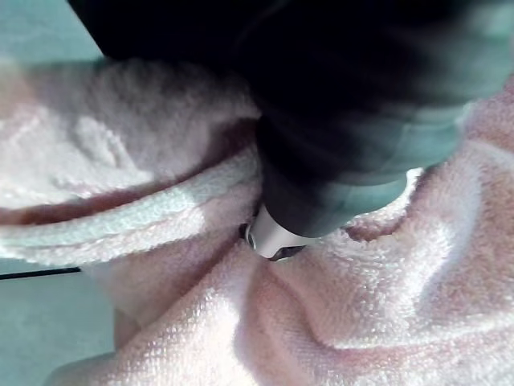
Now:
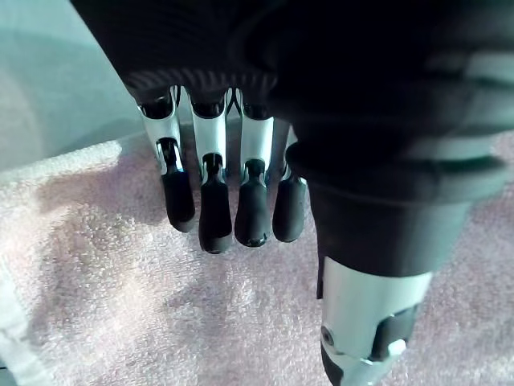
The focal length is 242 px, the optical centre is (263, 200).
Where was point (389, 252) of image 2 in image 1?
on the gripper
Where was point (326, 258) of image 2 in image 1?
on the gripper
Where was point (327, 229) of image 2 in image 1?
on the gripper
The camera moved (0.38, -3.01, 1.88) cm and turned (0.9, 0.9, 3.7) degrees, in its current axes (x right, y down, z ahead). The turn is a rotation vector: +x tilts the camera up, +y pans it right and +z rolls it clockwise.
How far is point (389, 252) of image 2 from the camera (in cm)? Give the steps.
In image 1: it moves with the camera, so can't triangulate
Depth by eye ≈ 5.8 cm
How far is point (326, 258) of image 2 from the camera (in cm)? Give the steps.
In image 1: it moves with the camera, so can't triangulate
Depth by eye ≈ 7.2 cm
